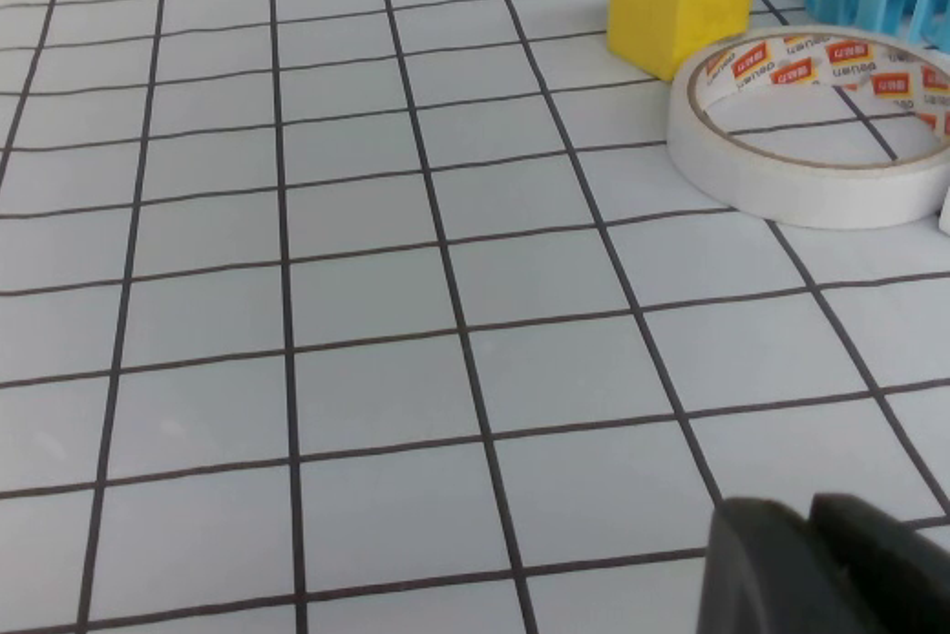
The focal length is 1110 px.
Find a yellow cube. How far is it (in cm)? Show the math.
Position in the image: (675, 2)
Endpoints: (610, 3), (750, 13)
Apparent size = √((750 − 610)² + (13 − 3)²) = 140 px
True size ≈ 5.0 cm
Distance from the camera = focal length × true size ÷ apparent size = 1110 × 5.0 ÷ 140 = 39.6 cm
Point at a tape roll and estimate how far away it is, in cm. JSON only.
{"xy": [806, 176], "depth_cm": 33.1}
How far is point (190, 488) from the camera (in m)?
0.280
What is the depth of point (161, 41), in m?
0.475
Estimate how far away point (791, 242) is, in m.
0.335
